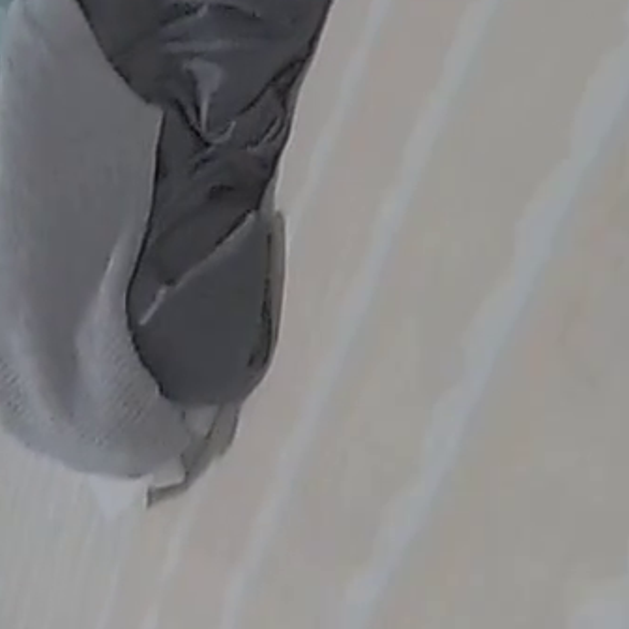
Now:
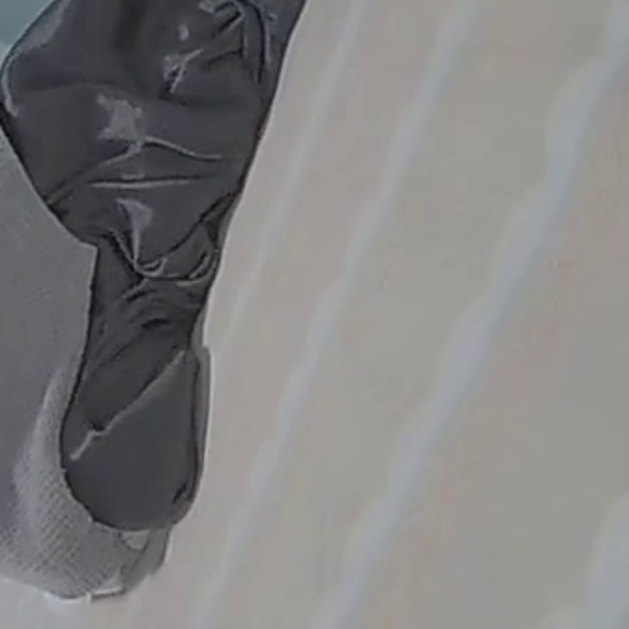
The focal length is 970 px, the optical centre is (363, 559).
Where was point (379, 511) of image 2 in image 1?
[507, 293]
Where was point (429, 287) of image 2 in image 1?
[555, 58]
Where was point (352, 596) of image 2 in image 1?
[478, 389]
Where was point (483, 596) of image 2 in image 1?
out of view
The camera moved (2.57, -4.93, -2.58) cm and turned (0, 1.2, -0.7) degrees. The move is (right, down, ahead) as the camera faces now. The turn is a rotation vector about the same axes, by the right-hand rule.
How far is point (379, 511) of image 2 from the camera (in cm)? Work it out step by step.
Same point in image 1: (507, 293)
Lens distortion: small
With the camera's turn undone = (507, 293) rotated by (0, -1.2, 0.7) degrees = (490, 295)
Disparity in y = 295 - 511 = -216 px
Pixels from centre = 295 - 559 = -264 px
Depth = (focal length · move down - pixels from centre · move ahead) / disparity = (970 · (-4.93) - (-264) · (-2.58)) / (-216) = (-4782.1 - 681.12) / (-216) = -5463.22 / (-216) = 25.3 cm
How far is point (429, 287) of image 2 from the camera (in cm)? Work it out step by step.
Same point in image 1: (555, 58)
Lens distortion: too large to triangulate
Depth by eye ≈ 23.8 cm
